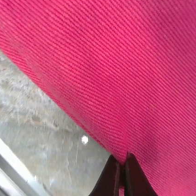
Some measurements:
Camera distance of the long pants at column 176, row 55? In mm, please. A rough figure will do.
The camera is 80 millimetres from the long pants at column 176, row 55.

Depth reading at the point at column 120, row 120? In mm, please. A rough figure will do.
Roughly 85 millimetres.

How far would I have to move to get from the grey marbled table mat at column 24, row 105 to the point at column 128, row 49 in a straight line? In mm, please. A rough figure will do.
Approximately 59 millimetres.

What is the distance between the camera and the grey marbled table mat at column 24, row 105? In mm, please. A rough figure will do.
Around 95 millimetres.

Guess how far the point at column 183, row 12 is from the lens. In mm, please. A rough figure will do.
I'd estimate 73 millimetres.

